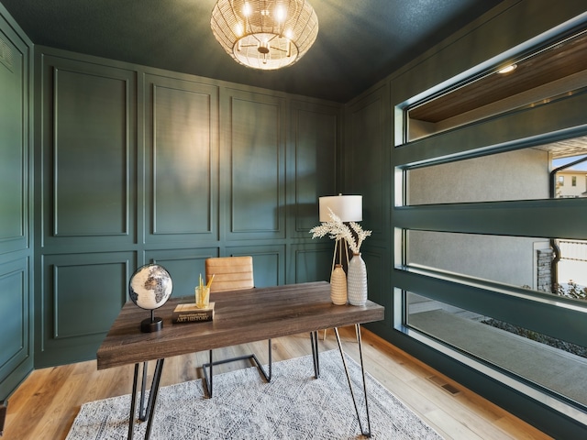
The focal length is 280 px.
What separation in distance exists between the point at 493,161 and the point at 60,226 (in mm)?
3572

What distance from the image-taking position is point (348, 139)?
3490mm

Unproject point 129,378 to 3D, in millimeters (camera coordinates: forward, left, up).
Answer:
(2209, 1307, -1263)

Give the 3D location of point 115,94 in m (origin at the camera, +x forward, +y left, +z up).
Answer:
(2.60, 1.67, 1.17)

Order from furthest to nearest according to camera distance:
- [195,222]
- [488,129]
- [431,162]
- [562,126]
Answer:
[195,222] → [431,162] → [488,129] → [562,126]

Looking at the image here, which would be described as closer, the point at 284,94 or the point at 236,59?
the point at 236,59

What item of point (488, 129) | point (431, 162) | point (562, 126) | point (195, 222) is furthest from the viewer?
point (195, 222)

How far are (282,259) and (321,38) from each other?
2219 millimetres

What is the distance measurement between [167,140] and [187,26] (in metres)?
1.06

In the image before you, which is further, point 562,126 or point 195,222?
point 195,222

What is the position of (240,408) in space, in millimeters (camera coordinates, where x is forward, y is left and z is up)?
(1825, 348, -1243)

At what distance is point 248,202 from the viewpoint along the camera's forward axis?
122 inches

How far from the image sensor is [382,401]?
1.88 m

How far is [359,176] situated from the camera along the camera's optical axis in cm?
331

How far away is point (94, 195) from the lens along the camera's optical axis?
8.32 ft

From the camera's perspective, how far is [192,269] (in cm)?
286

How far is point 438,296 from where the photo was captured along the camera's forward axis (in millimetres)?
2283

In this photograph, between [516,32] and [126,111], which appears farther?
[126,111]

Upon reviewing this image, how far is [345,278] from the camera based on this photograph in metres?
1.66

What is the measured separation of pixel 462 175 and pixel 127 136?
303 centimetres

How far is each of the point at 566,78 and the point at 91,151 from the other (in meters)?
3.58

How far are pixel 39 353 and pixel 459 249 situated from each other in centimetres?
368

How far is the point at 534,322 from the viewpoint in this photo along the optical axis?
5.54 ft
